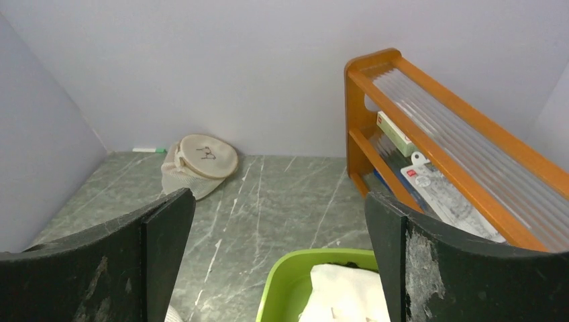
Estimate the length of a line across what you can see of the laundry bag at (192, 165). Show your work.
Physical size ≈ 17.4 cm
Edges: (164, 160), (232, 173)
Apparent size = √((232 - 164)² + (173 - 160)²) = 69 px
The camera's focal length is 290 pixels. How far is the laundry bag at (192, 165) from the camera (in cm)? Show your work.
Distance from the camera = focal length · physical size / apparent size = 290 · 17.4 / 69 = 73.1 cm
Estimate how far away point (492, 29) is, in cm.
50.4
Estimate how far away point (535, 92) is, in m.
0.565
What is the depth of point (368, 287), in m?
0.453
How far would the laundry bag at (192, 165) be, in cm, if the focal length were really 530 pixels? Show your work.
Distance from the camera = focal length · physical size / apparent size = 530 · 17.4 / 69 = 133.7 cm
